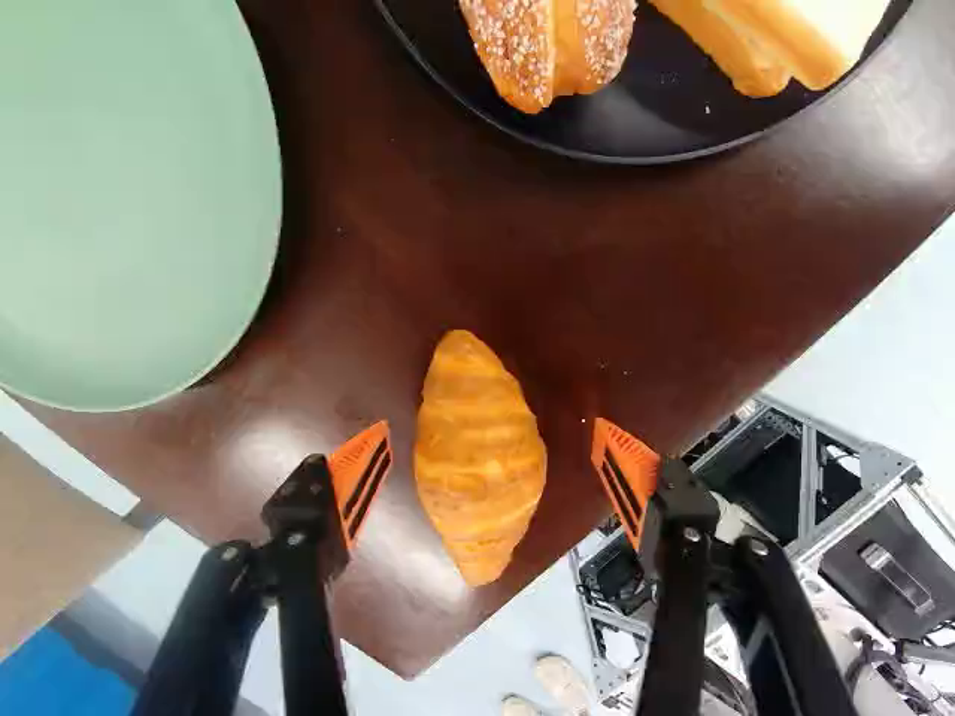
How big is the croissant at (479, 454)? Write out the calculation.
Actual span ≈ 12.7 cm
Edge pixels: (465, 580), (492, 352)
Span in the image = √((492 - 465)² + (580 - 352)²) = 230 px
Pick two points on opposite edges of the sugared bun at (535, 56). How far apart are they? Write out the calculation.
Actual span ≈ 5.2 cm
Edge pixels: (481, 56), (624, 56)
Span in the image = 624 - 481 = 143 px
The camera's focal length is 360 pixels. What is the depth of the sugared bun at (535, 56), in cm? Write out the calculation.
Distance = focal length × actual span / span in the image = 360 × 5.2 / 143 = 13.1 cm
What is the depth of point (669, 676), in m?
0.081
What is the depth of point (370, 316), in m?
0.194
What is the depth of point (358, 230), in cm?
18.2
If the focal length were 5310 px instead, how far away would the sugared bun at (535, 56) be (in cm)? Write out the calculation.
Distance = focal length × actual span / span in the image = 5310 × 5.2 / 143 = 193.1 cm
